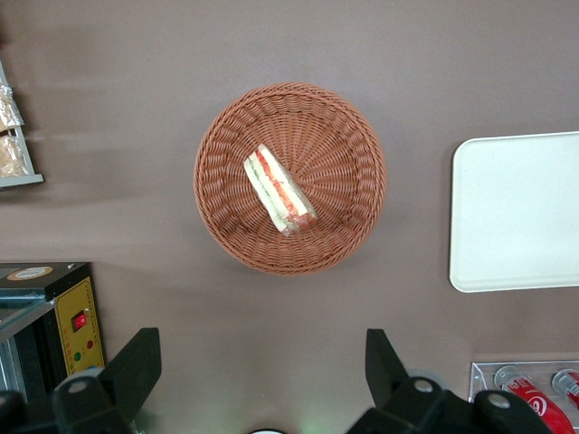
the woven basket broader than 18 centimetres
Yes
